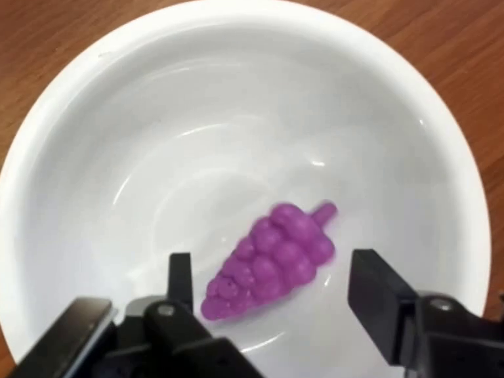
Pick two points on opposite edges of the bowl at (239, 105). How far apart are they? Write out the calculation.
Physical span ≈ 19.4 cm
Edges: (3, 167), (486, 211)
Span in the image = √((486 - 3)² + (211 - 167)²) = 485 px
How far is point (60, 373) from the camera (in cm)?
9.8
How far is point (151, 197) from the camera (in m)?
0.262
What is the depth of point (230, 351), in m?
0.098
